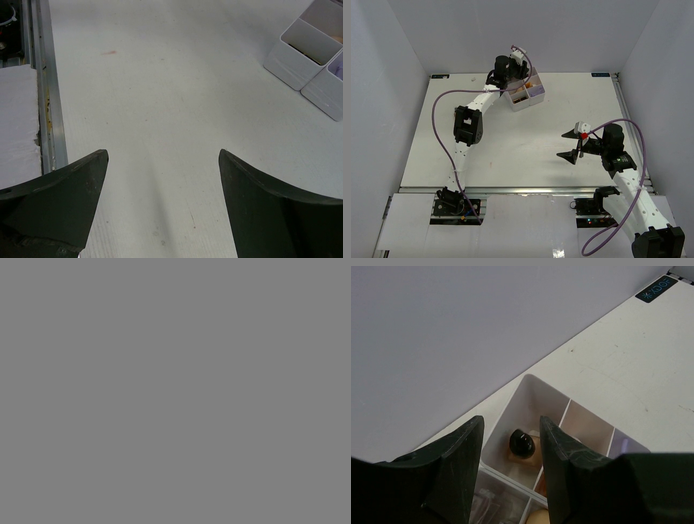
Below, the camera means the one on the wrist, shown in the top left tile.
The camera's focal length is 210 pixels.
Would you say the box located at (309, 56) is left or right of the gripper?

To bring the tool in line with the box located at (309, 56), nudge it right.

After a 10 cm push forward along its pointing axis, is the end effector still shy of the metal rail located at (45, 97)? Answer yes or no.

yes

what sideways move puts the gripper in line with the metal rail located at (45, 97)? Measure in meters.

The side-to-side move that centers the gripper on the metal rail located at (45, 97) is 0.221 m left.

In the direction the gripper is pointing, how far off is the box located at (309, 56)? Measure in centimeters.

In the gripper's forward direction, the gap from the tips to the box located at (309, 56) measures 28.6 cm.

